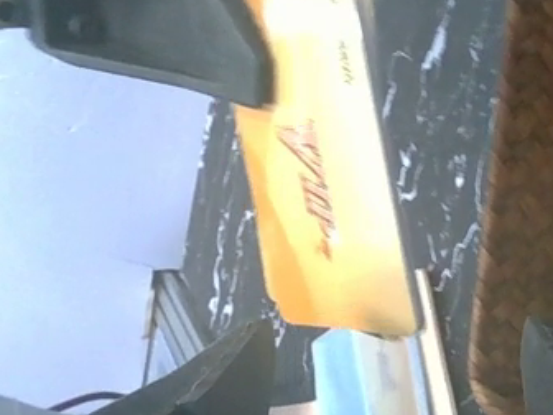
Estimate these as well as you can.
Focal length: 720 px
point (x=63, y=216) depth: 85.4 centimetres.
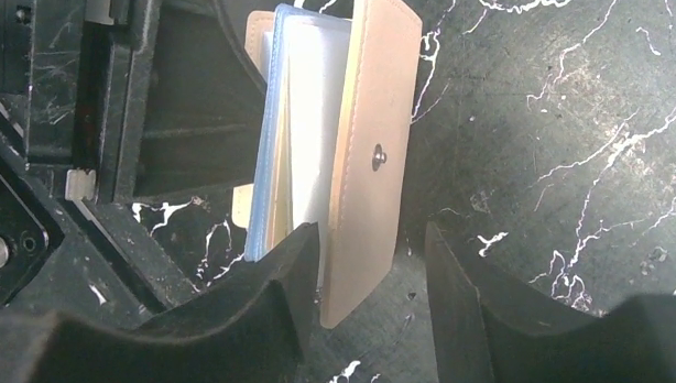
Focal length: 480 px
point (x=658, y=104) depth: 17.4 centimetres.
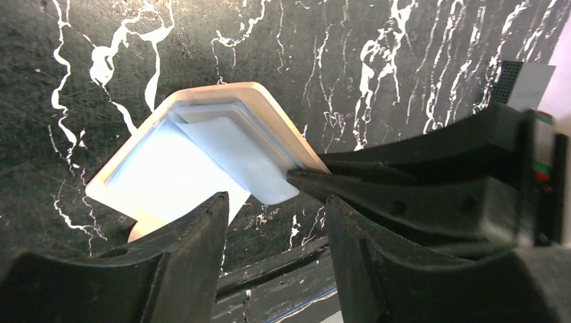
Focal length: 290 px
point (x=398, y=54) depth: 29.6 centimetres.
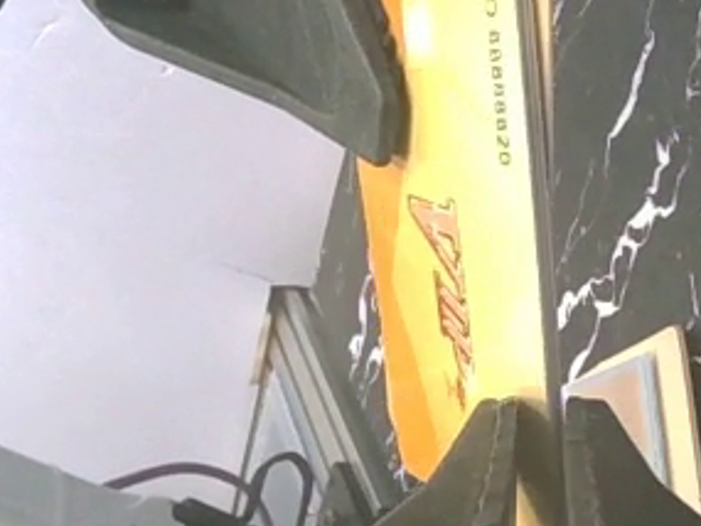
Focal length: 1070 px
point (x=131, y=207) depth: 85.7 centimetres.
